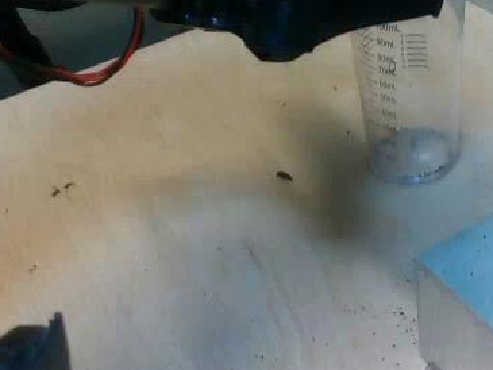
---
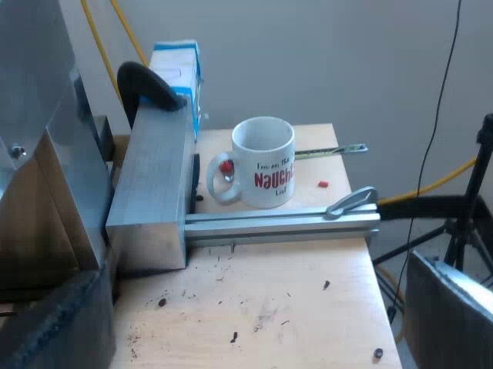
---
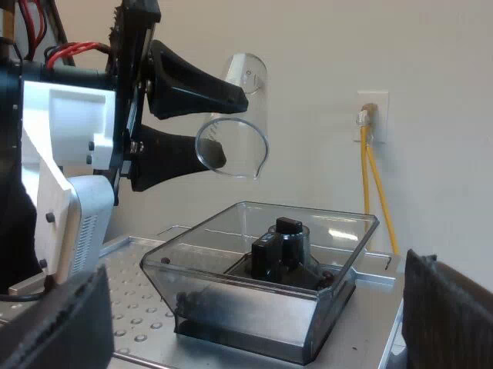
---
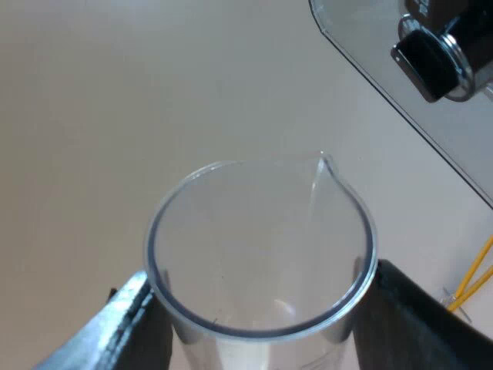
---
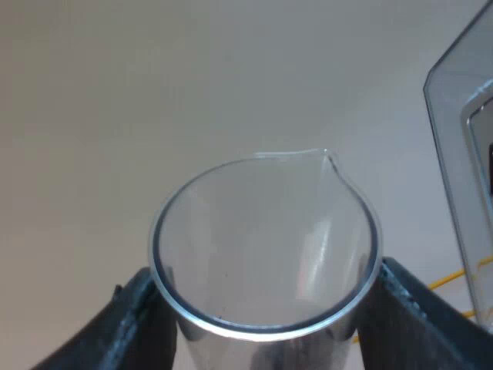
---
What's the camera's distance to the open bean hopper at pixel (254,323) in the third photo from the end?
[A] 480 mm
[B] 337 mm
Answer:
A
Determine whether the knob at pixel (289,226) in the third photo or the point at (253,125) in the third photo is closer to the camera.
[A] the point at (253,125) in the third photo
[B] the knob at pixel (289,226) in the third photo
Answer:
A
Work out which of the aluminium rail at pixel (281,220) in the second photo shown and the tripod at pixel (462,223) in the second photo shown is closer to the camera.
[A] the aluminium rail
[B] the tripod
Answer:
A
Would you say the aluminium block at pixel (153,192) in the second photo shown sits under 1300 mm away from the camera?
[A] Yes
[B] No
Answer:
A
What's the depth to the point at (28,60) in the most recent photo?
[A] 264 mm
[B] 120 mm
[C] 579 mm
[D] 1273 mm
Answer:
C
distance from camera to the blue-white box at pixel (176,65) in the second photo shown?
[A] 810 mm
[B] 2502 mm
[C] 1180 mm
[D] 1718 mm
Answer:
A
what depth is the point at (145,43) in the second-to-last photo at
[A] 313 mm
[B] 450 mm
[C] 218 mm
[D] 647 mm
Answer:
D
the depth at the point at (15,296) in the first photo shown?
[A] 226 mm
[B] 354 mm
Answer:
B
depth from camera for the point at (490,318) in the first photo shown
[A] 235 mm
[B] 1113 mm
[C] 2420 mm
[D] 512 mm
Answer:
A
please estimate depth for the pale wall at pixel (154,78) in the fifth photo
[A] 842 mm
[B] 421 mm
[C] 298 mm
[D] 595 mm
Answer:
D
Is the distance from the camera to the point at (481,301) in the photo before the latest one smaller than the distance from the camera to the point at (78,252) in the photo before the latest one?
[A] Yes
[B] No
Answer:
B
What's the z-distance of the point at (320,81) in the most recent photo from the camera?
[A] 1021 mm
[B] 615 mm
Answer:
B
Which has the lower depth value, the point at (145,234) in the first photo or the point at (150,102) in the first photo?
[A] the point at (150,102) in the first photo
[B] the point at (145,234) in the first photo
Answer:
B
